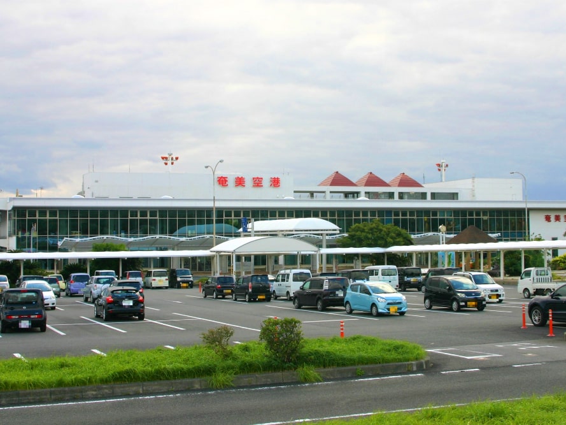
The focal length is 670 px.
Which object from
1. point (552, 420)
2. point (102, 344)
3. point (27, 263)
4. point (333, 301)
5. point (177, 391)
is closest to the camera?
point (552, 420)

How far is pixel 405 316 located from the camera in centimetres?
2817

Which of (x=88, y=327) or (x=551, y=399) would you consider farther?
(x=88, y=327)

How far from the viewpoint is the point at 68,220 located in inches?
3103

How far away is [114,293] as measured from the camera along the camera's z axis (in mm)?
27691

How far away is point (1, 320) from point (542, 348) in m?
17.4

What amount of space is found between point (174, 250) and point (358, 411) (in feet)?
229

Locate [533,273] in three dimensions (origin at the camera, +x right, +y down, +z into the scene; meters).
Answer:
(14.54, 3.55, 38.74)

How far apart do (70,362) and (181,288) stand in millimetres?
47818

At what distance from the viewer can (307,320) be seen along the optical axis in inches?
1058

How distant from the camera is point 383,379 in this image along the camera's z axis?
13.3 m

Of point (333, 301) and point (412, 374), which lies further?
point (333, 301)

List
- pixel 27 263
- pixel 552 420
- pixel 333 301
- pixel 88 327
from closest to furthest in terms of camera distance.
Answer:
pixel 552 420 → pixel 88 327 → pixel 333 301 → pixel 27 263

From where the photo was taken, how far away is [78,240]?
251ft

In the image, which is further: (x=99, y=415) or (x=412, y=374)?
(x=412, y=374)

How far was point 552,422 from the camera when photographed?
27.8 ft

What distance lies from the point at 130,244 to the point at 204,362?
67554mm

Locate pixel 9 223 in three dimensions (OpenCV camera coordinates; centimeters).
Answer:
(-3157, 125, 7748)

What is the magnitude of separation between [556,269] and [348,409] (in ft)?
217

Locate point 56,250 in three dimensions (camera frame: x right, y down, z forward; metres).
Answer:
(-26.12, 4.42, 77.44)

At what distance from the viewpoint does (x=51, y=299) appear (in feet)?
110

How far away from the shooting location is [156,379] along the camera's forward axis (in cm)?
1239

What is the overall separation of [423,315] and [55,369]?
733 inches
